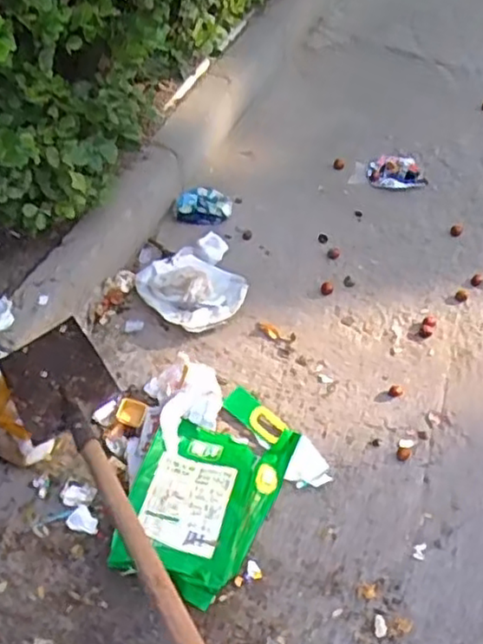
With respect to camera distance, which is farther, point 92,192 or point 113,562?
point 92,192

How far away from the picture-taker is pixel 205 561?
133.2cm

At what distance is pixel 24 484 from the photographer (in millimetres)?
1485

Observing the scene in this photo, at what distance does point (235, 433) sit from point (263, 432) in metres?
0.066

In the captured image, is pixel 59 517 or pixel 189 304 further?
pixel 189 304

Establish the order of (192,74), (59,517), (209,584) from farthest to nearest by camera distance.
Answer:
(192,74) > (59,517) > (209,584)

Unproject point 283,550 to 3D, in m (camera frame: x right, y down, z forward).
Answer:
(0.088, 0.487, 1.424)

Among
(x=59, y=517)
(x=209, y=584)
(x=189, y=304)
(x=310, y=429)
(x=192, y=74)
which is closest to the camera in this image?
(x=209, y=584)

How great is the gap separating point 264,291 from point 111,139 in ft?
1.830

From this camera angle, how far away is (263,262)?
1.949 m

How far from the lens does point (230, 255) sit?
1.932 m

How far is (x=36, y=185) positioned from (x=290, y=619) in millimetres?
1051

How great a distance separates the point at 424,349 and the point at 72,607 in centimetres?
106.0

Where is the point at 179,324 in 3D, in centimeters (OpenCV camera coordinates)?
(-15.8, 0.9, 175.4)

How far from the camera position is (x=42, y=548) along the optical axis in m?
1.402

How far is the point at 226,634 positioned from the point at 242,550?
6.50 inches

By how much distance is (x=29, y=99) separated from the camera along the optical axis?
1373 mm

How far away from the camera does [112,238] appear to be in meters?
1.789

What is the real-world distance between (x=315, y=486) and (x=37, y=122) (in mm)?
976

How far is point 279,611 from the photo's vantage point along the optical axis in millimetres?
1346

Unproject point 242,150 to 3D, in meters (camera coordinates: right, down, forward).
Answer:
(0.002, -0.548, 2.242)

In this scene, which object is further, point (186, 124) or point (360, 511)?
point (186, 124)

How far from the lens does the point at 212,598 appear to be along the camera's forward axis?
4.244 ft
